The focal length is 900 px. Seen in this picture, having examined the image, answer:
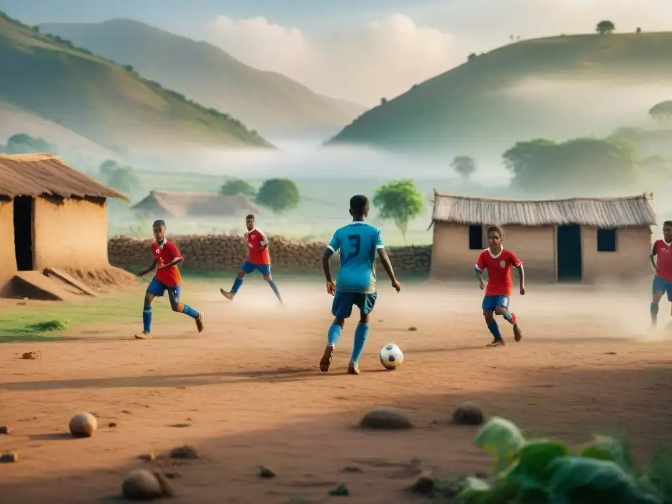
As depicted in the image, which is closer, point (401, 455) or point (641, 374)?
point (401, 455)

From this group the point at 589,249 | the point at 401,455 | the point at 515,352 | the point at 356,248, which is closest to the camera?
the point at 401,455

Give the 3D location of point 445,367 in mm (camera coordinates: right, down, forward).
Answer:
(1294, 1363, 10688)

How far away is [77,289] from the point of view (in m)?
23.3

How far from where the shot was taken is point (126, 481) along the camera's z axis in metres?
5.08

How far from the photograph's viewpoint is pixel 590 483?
130 inches

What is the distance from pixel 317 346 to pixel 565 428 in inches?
250

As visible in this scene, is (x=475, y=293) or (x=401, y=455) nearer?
(x=401, y=455)

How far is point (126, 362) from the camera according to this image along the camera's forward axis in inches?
441

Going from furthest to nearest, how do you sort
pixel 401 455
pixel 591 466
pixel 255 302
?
pixel 255 302 > pixel 401 455 > pixel 591 466

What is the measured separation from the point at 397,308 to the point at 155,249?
8.15 meters

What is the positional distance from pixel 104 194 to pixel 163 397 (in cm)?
1790

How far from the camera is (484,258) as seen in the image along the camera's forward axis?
12.7 metres

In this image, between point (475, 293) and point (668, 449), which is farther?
point (475, 293)

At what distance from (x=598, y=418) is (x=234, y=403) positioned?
318 cm

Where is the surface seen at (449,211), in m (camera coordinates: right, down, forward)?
(4.00, -1.42, 31.75)

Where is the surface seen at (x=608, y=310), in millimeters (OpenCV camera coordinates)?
(6106, 1304, 20266)

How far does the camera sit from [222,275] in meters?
33.0

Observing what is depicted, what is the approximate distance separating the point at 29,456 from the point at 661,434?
460cm

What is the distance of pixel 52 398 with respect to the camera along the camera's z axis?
8.59 meters

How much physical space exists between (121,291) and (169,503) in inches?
831

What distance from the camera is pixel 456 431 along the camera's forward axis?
23.0ft

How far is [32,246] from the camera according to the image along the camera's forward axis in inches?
928
